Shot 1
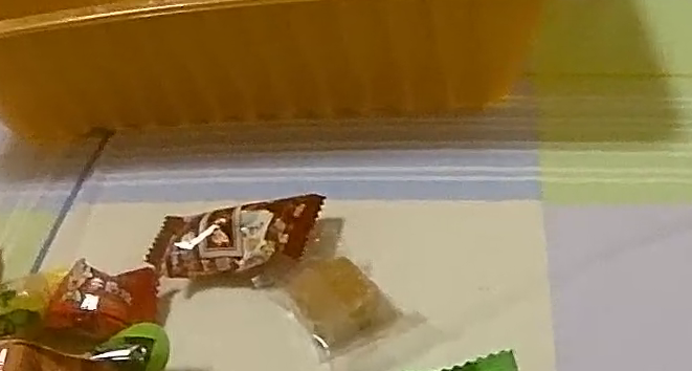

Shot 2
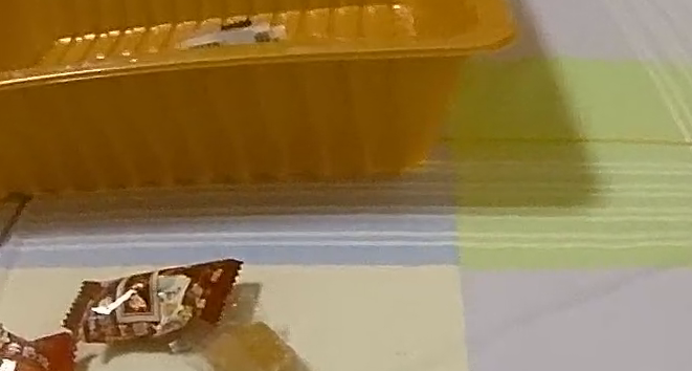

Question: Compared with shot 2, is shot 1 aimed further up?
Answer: No

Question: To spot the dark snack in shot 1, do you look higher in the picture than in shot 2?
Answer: Yes

